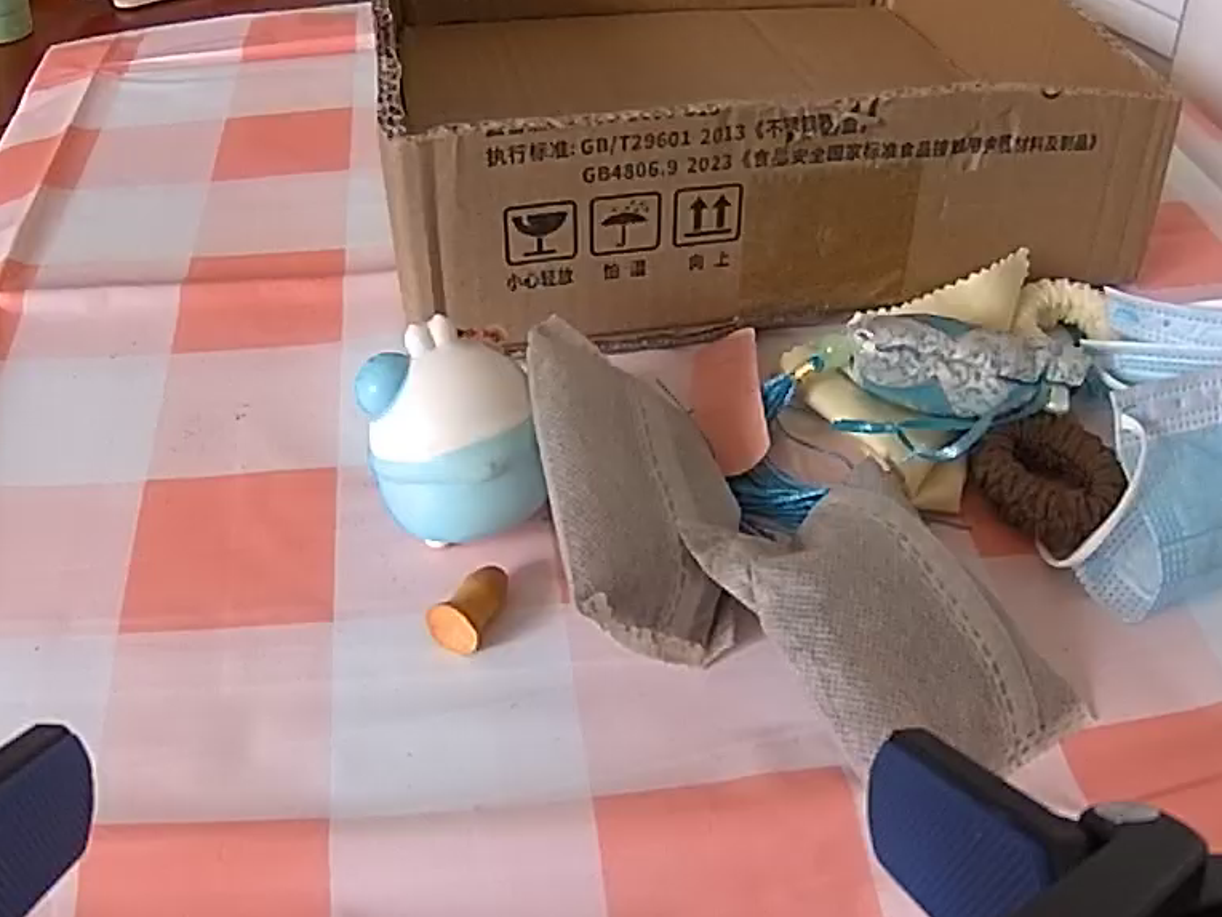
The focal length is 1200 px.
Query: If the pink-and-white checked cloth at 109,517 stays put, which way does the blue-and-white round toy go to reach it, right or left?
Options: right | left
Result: left
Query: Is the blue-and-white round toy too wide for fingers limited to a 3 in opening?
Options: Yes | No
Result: No
